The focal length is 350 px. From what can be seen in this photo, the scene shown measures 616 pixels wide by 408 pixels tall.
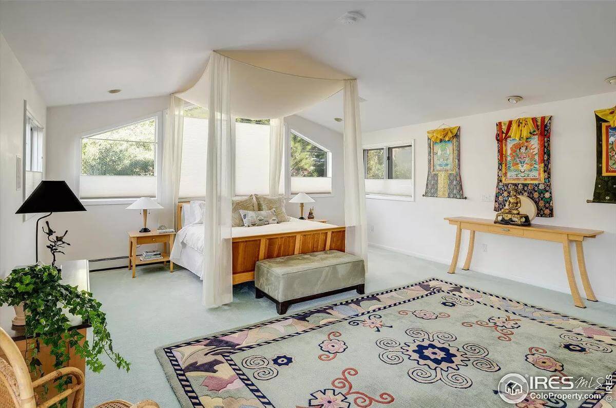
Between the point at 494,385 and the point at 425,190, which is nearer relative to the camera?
the point at 494,385

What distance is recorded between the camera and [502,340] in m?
2.87

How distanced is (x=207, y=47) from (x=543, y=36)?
114 inches

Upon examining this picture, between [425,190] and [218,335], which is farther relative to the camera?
[425,190]

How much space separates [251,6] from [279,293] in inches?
97.4

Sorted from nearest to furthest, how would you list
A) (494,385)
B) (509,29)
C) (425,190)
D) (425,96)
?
(494,385), (509,29), (425,96), (425,190)

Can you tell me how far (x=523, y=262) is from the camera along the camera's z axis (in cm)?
456

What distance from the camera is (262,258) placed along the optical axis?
3955 mm

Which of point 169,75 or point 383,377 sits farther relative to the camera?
point 169,75

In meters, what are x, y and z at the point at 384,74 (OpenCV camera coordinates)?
(0.89, -1.51, 4.03)

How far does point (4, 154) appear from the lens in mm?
2166

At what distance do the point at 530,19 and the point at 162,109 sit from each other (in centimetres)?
474

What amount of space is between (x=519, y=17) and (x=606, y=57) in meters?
1.07

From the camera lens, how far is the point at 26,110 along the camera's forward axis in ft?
9.52

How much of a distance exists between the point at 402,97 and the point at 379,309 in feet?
9.40

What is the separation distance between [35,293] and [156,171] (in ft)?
14.0

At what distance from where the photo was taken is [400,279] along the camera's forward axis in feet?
15.2

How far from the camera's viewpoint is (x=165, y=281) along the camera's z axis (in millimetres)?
4457

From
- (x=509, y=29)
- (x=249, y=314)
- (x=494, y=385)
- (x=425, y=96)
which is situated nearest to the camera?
(x=494, y=385)

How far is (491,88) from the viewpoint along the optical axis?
402cm

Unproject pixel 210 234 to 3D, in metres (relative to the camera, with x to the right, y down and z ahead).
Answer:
(-0.97, 0.30, 3.44)

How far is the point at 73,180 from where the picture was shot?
4.75m

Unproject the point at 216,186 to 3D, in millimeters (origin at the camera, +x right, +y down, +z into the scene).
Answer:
(-906, -176, 3439)
